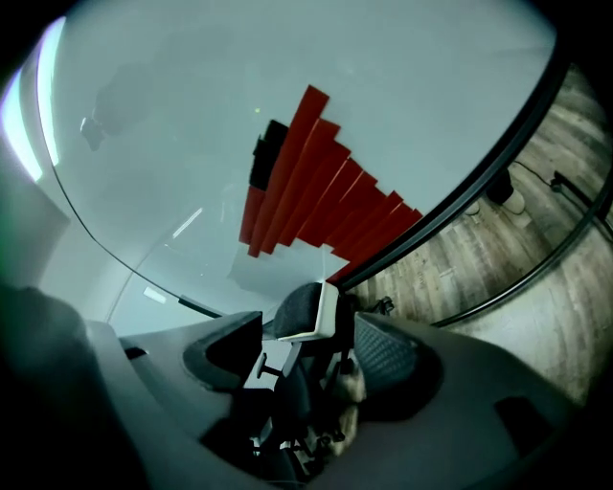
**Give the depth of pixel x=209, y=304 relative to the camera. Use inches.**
12.6 in

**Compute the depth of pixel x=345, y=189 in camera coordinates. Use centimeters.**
6.3 cm

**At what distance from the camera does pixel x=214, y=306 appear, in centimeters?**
31.9 cm

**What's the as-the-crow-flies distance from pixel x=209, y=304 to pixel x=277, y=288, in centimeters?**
30.3 cm

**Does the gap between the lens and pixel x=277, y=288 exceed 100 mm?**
yes

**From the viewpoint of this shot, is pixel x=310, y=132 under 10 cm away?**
yes

